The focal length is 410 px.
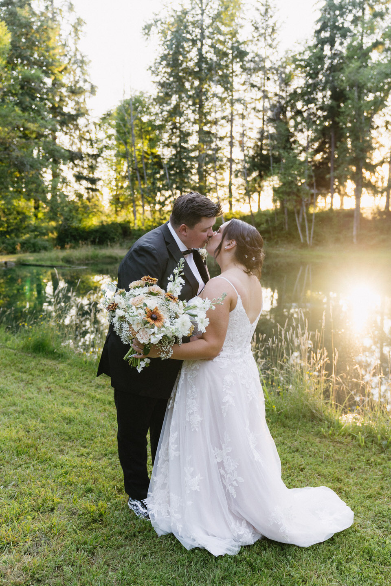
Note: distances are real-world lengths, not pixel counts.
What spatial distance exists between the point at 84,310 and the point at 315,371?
699 cm

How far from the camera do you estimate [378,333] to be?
911cm

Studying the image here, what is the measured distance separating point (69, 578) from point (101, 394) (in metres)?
3.27

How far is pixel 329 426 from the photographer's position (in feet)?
16.0

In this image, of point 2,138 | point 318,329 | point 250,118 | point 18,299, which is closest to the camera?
point 318,329

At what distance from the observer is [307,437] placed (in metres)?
4.64

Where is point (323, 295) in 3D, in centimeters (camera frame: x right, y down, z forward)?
(421, 9, 1346)

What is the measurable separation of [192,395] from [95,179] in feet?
102

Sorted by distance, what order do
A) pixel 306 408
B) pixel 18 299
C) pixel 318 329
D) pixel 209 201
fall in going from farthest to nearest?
pixel 18 299 → pixel 318 329 → pixel 306 408 → pixel 209 201

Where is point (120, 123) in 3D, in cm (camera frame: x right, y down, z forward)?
(-515, -1167, 2816)

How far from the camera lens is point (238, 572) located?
2551 millimetres

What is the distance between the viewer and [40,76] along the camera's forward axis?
19.0 meters

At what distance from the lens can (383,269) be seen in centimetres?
1925

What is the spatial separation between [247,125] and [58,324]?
21.0 meters

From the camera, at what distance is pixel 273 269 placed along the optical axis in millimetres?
20281

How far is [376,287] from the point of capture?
49.1 feet

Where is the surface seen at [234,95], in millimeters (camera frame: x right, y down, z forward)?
(2282, -11623, 23953)

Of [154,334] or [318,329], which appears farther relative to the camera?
[318,329]

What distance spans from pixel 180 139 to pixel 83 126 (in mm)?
11040

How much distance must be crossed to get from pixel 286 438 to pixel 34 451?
2.67 metres

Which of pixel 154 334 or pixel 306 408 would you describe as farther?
pixel 306 408

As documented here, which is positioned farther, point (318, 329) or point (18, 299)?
point (18, 299)

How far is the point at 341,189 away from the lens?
2717 centimetres
